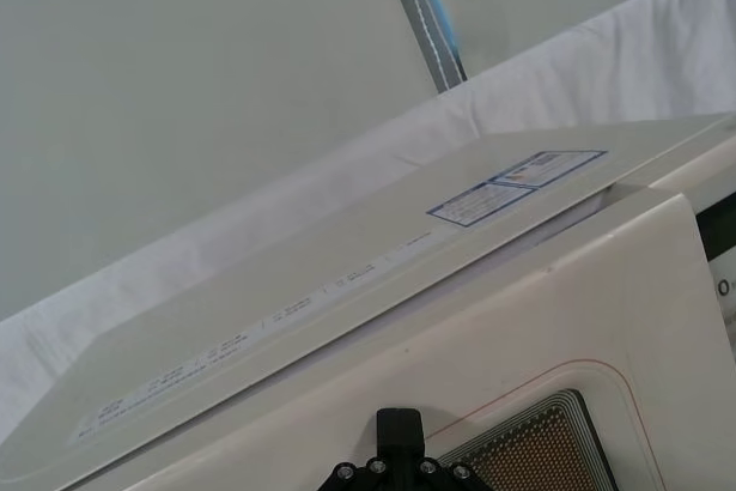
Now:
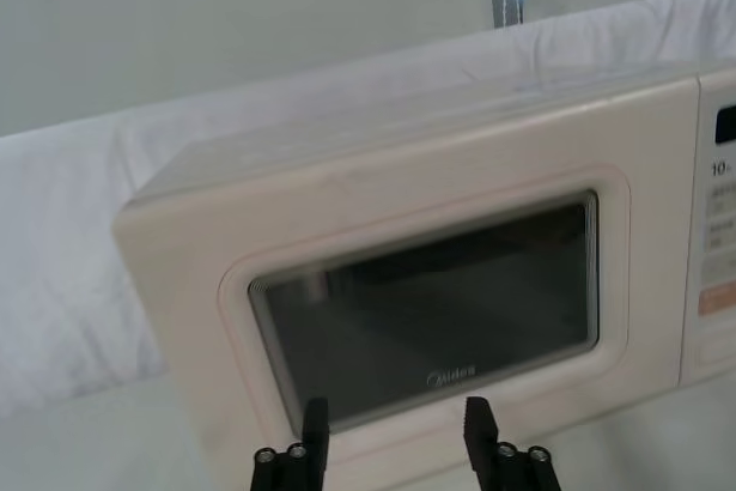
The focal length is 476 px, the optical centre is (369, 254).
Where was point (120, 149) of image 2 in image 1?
[40, 349]
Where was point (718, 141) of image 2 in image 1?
[711, 257]
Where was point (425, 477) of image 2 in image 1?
out of view
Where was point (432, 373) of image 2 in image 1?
out of view
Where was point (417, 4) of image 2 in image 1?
[346, 85]
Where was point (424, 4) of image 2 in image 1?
[353, 83]
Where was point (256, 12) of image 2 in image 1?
[180, 142]
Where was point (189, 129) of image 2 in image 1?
[110, 308]
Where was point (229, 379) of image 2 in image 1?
out of view
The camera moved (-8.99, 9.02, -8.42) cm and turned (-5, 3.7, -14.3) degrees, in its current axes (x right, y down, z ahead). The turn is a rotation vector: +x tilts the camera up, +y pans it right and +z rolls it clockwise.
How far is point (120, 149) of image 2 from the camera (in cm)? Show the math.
In image 1: (40, 349)
Lens distortion: small
With the camera's turn undone = (40, 349) rotated by (5, -3.7, 14.3) degrees = (-14, 219)
Disparity in x = -14 − 120 = -134 px
Pixels from centre = -14 − 369 = -383 px
Depth = (focal length × move right − pixels from centre × move ahead) / disparity = (476 × (-8.99) − (-383) × (-8.42)) / (-134) = (-4279.24 − 3224.86) / (-134) = -7504.1 / (-134) = 56.0 cm
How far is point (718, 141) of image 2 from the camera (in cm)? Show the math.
In image 1: (711, 257)
Lens distortion: small
With the camera's turn undone = (711, 257) rotated by (5, -3.7, 14.3) degrees = (660, 293)
Disparity in y = 293 − 141 = 152 px
Pixels from centre = 293 − 254 = 39 px
Depth = (focal length × move down − pixels from centre × move ahead) / disparity = (476 × 9.02 − 39 × (-8.42)) / 152 = (4293.52 − (-328.38)) / 152 = 4621.9 / 152 = 30.4 cm
